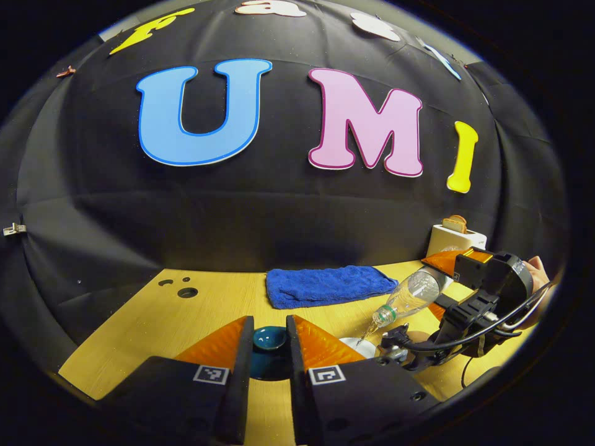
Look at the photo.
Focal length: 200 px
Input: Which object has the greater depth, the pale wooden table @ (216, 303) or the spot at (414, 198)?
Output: The spot at (414, 198).
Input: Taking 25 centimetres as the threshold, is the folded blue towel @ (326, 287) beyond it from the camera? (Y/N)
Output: Y.
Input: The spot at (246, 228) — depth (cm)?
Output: Roughly 48.3 centimetres.
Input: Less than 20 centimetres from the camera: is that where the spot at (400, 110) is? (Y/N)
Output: N.
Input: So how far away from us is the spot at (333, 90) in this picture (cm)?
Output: Roughly 36.9 centimetres.
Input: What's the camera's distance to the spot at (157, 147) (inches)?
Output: Roughly 13.0 inches.
